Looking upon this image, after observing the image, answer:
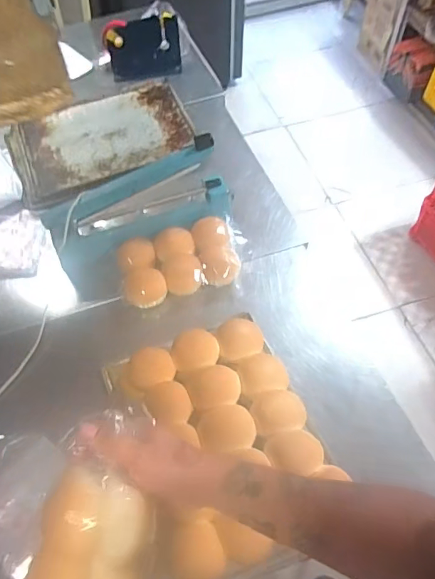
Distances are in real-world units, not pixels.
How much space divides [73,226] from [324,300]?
1.233m

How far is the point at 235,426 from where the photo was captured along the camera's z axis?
0.772 m

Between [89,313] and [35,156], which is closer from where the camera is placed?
[89,313]

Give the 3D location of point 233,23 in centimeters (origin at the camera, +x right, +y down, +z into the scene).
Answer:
(7.0, -133.1, 253.5)

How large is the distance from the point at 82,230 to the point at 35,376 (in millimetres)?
335

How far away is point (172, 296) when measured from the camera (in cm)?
101.4

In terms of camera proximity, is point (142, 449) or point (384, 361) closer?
point (142, 449)

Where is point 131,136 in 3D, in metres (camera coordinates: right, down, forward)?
(-0.238, -0.414, 1.314)

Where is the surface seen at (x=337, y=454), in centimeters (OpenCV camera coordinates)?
(21.8, 30.2, 83.8)

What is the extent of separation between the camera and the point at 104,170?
48.54 inches

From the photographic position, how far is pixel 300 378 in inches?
36.51

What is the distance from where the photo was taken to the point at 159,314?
1.003 meters

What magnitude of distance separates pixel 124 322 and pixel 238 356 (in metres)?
0.284

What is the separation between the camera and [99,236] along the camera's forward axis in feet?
3.451

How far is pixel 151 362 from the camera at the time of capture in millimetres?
837

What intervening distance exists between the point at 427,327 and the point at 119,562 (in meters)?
1.653

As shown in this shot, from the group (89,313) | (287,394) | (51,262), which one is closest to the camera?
(287,394)

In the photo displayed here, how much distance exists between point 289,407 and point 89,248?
1.881 ft

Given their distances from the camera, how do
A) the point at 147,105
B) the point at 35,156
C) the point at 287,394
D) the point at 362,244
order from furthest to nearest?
the point at 362,244 > the point at 147,105 > the point at 35,156 > the point at 287,394

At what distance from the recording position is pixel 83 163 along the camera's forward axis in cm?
124.1

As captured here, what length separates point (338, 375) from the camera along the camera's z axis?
91.7cm

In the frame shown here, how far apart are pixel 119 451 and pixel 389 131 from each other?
8.852 feet

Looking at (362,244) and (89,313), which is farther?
(362,244)
